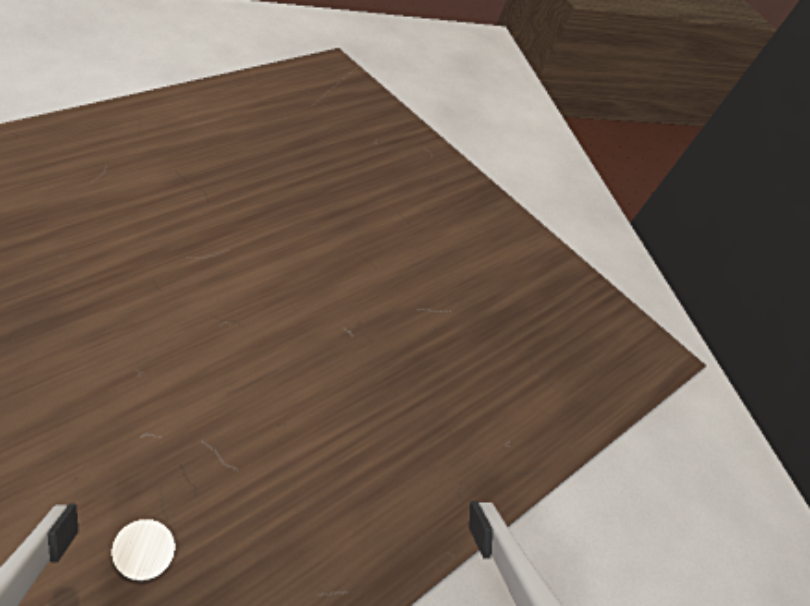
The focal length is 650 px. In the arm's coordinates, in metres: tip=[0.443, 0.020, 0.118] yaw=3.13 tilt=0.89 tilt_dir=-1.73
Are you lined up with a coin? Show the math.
Coin: pixel (143, 551)
Spot straight below the gripper: (257, 564)
Gap right in the image ≈ -0.036 m
Gap up in the image ≈ 0.002 m
Image right, in the arm's axes = (cos(yaw), sin(yaw)) = (cos(3.13), sin(3.13)) = (-1.000, 0.012)
Image up, in the arm's axes = (-sin(yaw), cos(yaw)) = (-0.012, -1.000)
Move = gap right * image right + gap up * image up = -0.036 * (-1.000, 0.012) + 0.002 * (-0.012, -1.000) = (0.036, -0.002) m
Goal = tip + move = (0.443, 0.020) + (0.036, -0.002) = (0.479, 0.018) m
Length of the move = sqrt(0.036^2 + (-0.002)^2) = 0.036 m
Lined up (within 0.02 m)? 0.036 >= 0.02, so no
